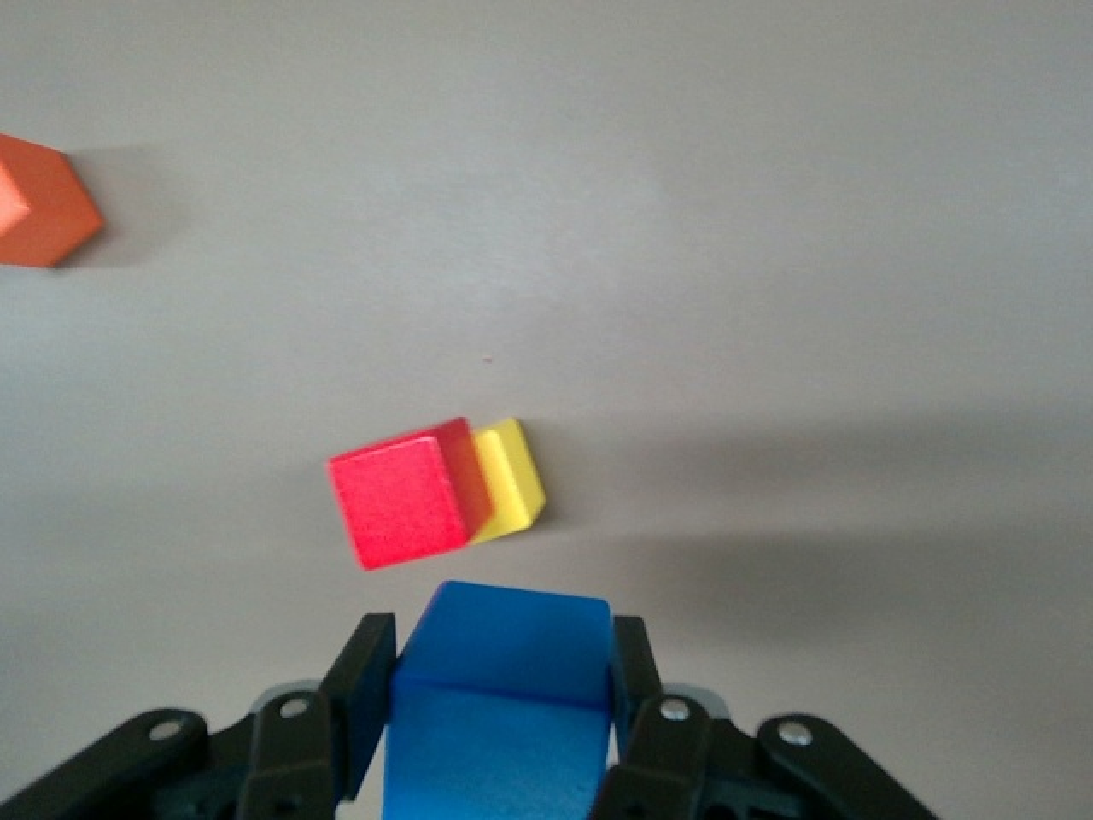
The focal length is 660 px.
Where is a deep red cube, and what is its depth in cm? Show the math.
Pixel: (412, 494)
Endpoints: (344, 517), (483, 475)
Span in pixels = sqrt((483 - 344)^2 + (517 - 475)^2) = 145 px
Physical span ≈ 6.2 cm
Distance = focal length * physical span / span in pixels = 660 * 6.2 / 145 = 28.2 cm
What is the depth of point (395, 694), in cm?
14.8
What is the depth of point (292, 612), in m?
0.393
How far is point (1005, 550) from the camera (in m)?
0.327
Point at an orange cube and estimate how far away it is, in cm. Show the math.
Pixel: (46, 212)
Endpoints: (52, 149), (52, 265)
Span in pixels = 265 - 149 = 116 px
Physical span ≈ 6.4 cm
Distance = focal length * physical span / span in pixels = 660 * 6.4 / 116 = 36.4 cm
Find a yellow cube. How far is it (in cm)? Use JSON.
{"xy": [514, 486], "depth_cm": 31.3}
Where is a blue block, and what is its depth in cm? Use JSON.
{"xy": [499, 726], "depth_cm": 14.7}
